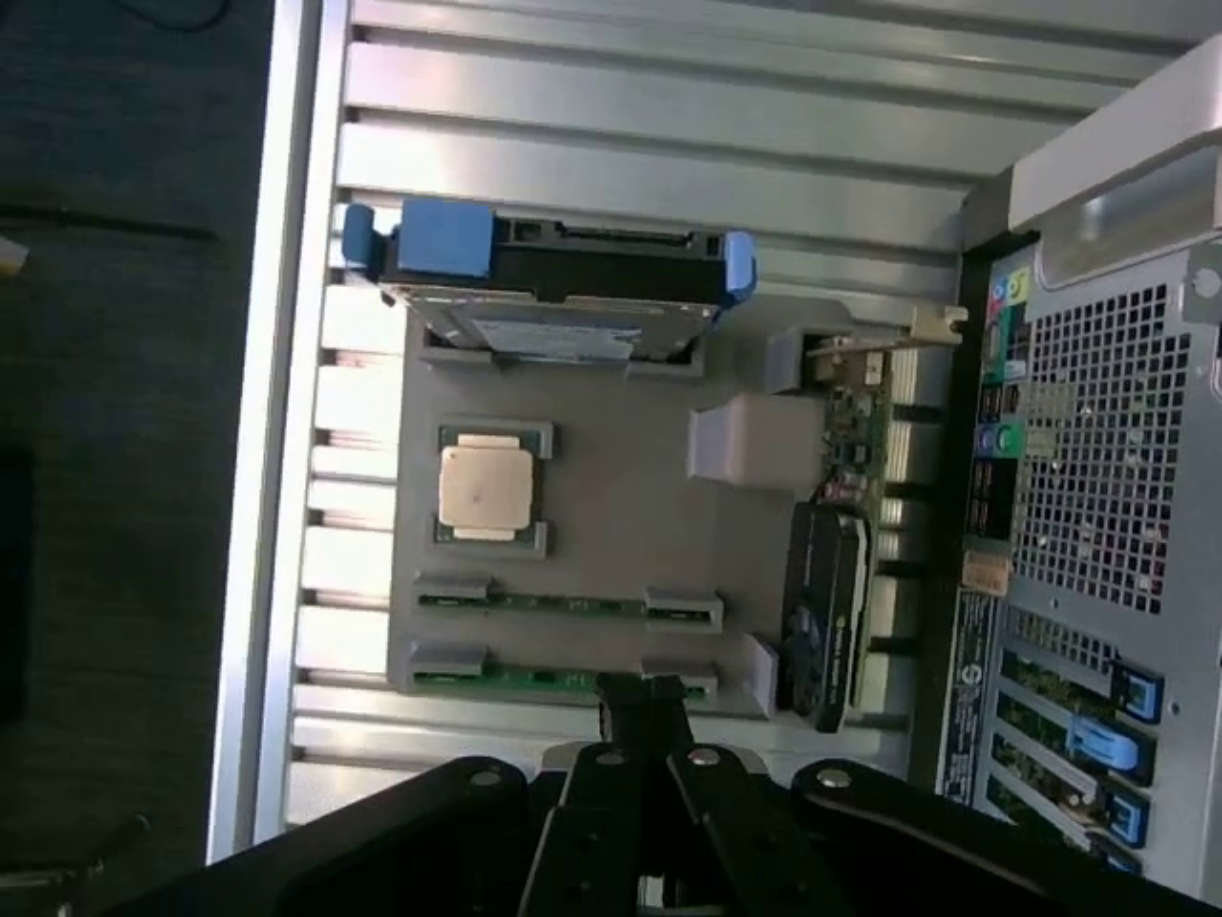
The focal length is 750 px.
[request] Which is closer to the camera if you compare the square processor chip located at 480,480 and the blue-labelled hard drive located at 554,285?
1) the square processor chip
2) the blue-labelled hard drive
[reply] 2
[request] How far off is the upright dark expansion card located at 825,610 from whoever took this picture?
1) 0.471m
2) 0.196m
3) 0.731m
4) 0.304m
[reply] 4
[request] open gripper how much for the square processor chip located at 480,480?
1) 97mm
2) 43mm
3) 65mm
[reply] 2
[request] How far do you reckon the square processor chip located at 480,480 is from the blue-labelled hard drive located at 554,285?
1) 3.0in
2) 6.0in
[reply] 2
